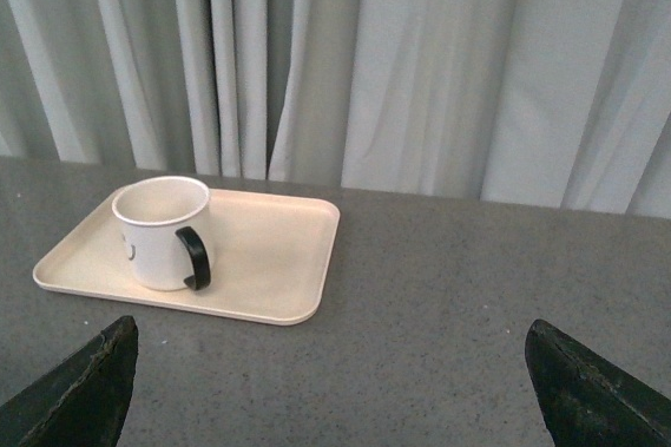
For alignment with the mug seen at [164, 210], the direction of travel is left.
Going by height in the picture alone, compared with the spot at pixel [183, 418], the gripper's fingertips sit higher.
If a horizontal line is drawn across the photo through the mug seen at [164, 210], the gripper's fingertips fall below it.
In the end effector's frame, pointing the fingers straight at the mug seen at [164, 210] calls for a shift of 14.9 centimetres left and 16.8 centimetres down.
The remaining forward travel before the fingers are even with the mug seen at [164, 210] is 37.1 centimetres.
